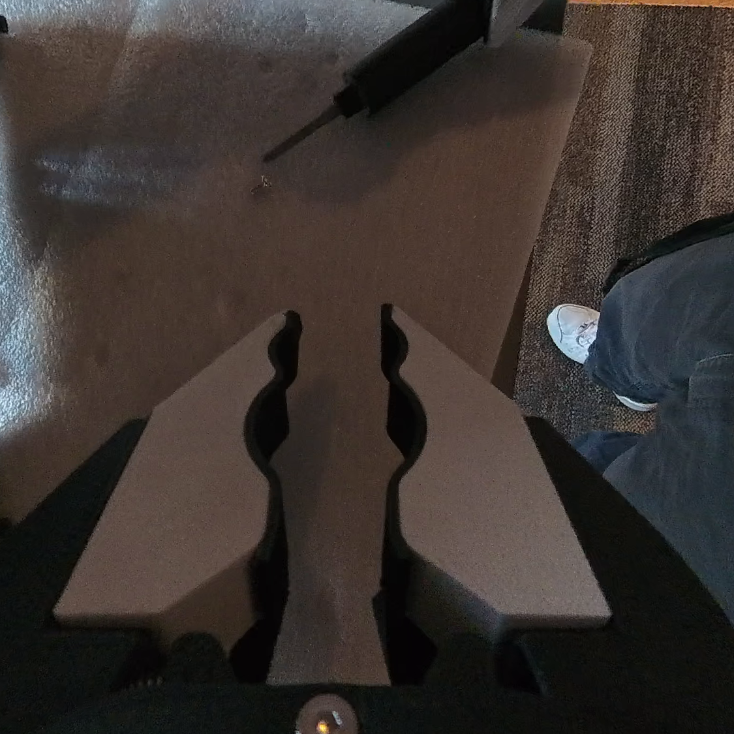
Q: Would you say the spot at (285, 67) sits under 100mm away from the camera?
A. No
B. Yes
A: A.
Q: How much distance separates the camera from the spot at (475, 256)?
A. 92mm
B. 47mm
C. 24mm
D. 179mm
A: D.
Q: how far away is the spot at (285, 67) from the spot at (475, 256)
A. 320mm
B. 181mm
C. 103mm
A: C.
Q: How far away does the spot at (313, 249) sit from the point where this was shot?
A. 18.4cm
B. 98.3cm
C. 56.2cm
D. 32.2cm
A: A.
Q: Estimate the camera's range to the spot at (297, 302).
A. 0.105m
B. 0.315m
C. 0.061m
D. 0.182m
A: D.
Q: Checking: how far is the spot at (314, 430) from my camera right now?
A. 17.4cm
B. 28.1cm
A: A.
